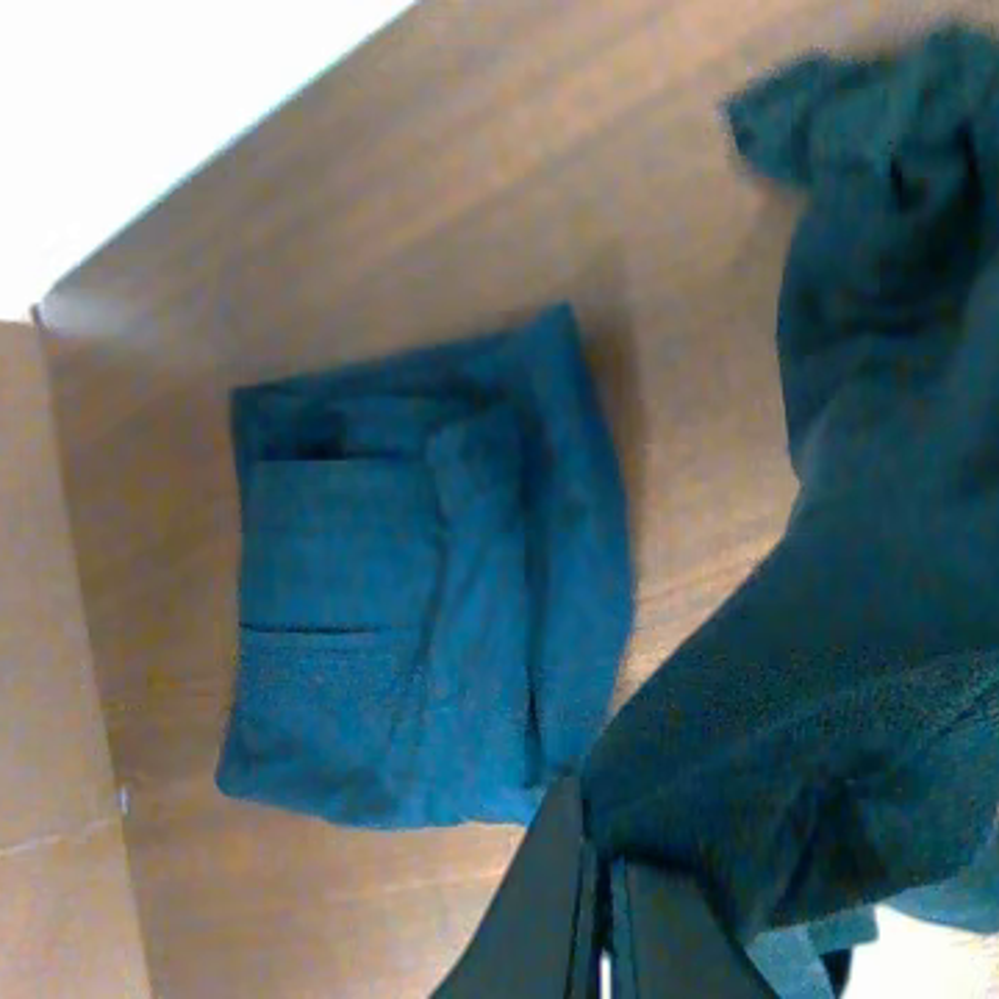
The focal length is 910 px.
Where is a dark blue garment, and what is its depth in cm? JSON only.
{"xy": [437, 556], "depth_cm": 48.2}
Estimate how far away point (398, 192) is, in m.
0.56
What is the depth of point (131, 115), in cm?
58.4
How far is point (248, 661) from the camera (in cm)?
53.6
